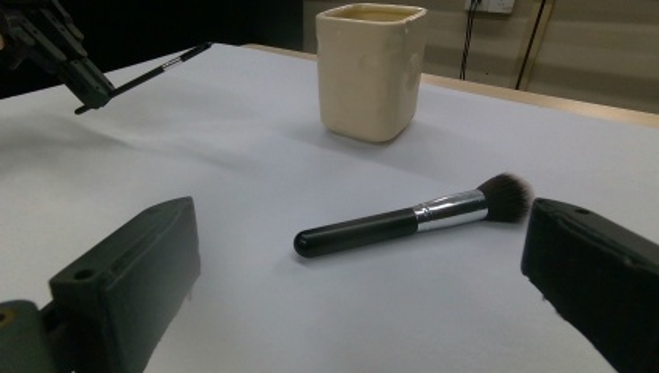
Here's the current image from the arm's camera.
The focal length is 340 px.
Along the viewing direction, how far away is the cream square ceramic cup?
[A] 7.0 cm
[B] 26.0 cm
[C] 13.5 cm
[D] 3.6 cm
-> B
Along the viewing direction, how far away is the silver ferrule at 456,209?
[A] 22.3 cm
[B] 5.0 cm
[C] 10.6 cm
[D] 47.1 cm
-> A
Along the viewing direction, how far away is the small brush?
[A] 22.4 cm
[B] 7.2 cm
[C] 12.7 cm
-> A
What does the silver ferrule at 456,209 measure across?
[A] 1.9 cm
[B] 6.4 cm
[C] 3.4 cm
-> A
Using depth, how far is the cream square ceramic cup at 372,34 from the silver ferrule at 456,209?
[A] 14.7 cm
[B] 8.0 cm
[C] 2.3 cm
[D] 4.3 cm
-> A
